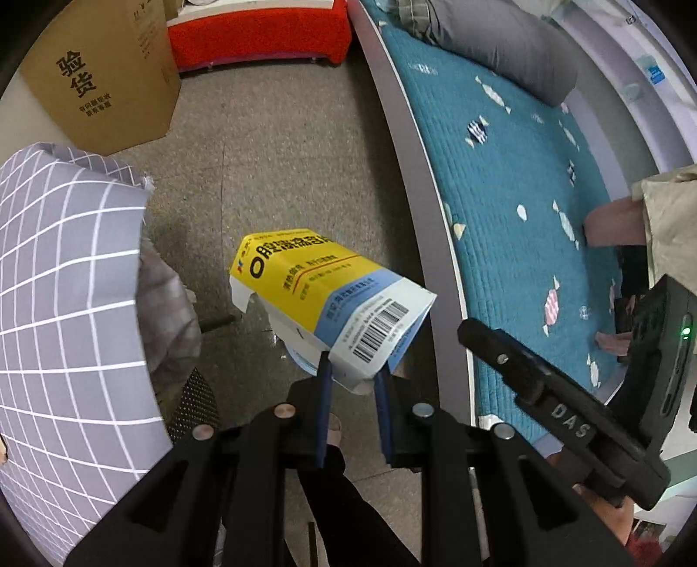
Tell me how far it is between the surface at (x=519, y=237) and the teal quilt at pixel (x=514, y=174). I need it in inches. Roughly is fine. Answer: 8
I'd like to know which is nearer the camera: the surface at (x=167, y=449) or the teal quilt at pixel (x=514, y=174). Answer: surface at (x=167, y=449)
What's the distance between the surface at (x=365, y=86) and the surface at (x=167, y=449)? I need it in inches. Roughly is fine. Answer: 55
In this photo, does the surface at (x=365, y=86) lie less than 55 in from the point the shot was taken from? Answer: Yes
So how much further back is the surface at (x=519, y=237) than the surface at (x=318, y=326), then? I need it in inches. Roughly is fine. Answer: 17
